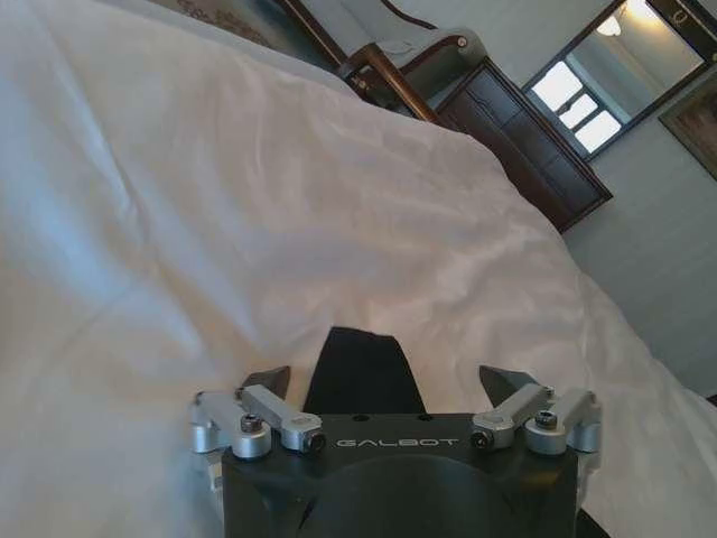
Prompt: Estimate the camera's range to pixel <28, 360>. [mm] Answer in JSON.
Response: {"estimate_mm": 132}

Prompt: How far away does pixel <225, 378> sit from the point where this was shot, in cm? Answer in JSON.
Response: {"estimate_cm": 17.9}

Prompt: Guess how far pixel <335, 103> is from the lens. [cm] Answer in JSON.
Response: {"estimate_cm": 47.9}

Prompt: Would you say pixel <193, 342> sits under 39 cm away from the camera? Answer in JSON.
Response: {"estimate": true}

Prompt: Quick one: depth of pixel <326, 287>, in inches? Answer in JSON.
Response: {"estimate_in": 10.4}

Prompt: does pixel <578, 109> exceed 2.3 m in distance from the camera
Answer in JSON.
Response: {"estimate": true}

